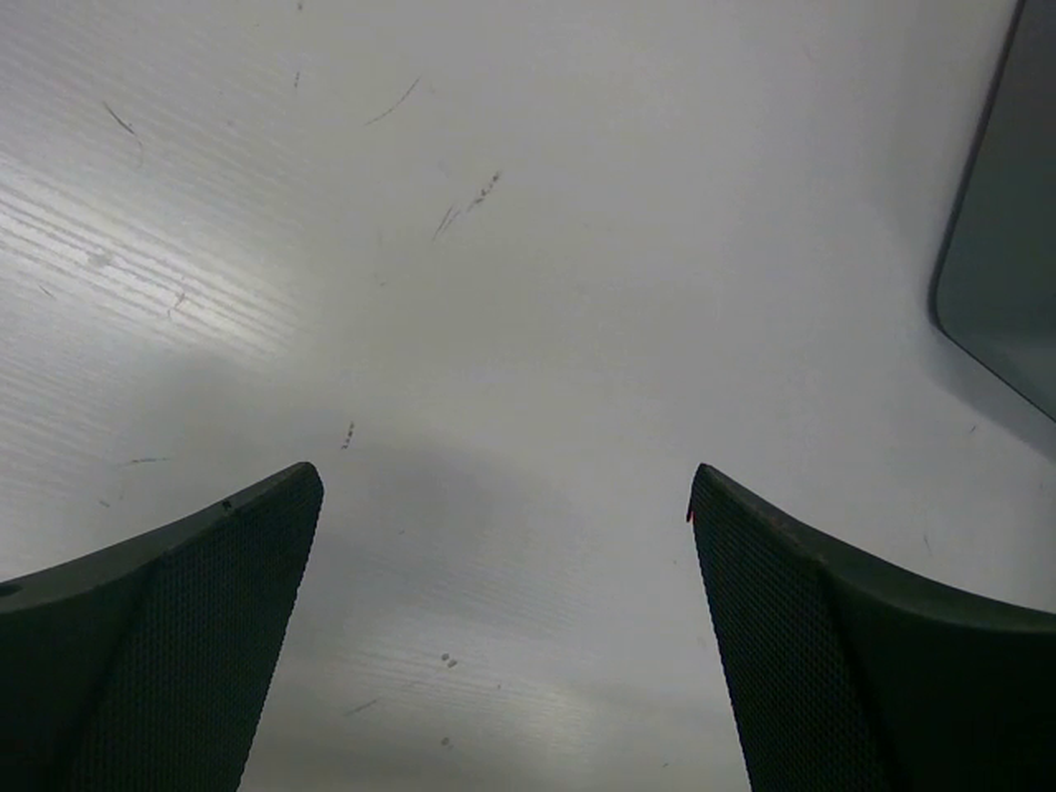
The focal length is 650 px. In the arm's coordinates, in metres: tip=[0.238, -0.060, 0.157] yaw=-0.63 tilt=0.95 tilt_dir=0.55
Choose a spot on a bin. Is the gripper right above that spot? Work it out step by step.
Bin: at (1007, 248)
Spot straight below the gripper: (351, 429)
Gap right in the image: about 0.404 m
Gap up in the image: about 0.111 m
Image right, in the arm's axes = (cos(yaw), sin(yaw)) = (cos(-0.63), sin(-0.63)) = (0.808, -0.589)
Image up, in the arm's axes = (-sin(yaw), cos(yaw)) = (0.589, 0.808)
Move = gap right * image right + gap up * image up = 0.404 * (0.808, -0.589) + 0.111 * (0.589, 0.808) = (0.392, -0.148) m
Target = tip + move = (0.238, -0.060) + (0.392, -0.148) = (0.630, -0.208) m
Distance to move = sqrt(0.392^2 + (-0.148)^2) = 0.419 m
Lined up (within 0.02 m)? 0.419 >= 0.02, so no
